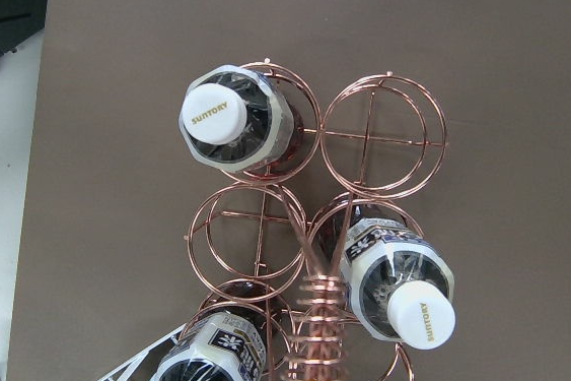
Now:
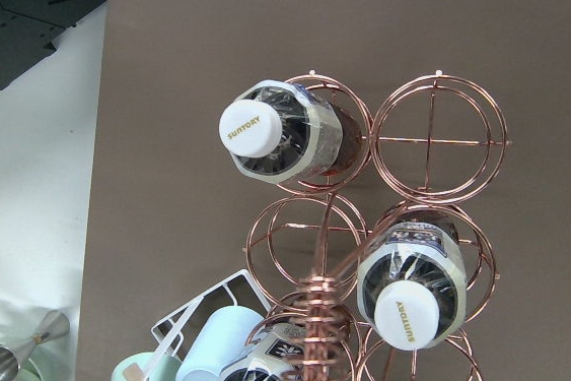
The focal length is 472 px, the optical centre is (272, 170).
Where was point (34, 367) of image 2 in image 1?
out of view
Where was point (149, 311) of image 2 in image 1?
[86, 370]
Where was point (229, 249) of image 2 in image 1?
[175, 295]
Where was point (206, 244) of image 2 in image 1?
[152, 290]
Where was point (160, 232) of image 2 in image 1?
[100, 277]
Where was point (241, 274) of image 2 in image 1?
hidden
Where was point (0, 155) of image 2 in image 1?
out of view
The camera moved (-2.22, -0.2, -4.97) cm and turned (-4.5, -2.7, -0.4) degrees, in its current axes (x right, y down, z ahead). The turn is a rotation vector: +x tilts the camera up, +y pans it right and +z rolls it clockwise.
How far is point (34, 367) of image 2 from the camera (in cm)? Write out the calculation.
Same point in image 1: out of view, so can't triangulate
Depth by eye ≈ 62.4 cm
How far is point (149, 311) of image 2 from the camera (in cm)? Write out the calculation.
Same point in image 1: (86, 370)
Lens distortion: small
Without the rotation = (86, 370) rotated by (4.5, 2.7, 0.4) degrees = (115, 323)
Disparity in x = 115 - 149 = -34 px
Pixels from centre = 115 - 272 = -157 px
Depth = (focal length · move right - pixels from centre · move ahead) / disparity = (472 · (-2.22) - (-157) · (-4.97)) / (-34) = (-1047.84 - 780.29) / (-34) = -1828.13 / (-34) = 53.8 cm
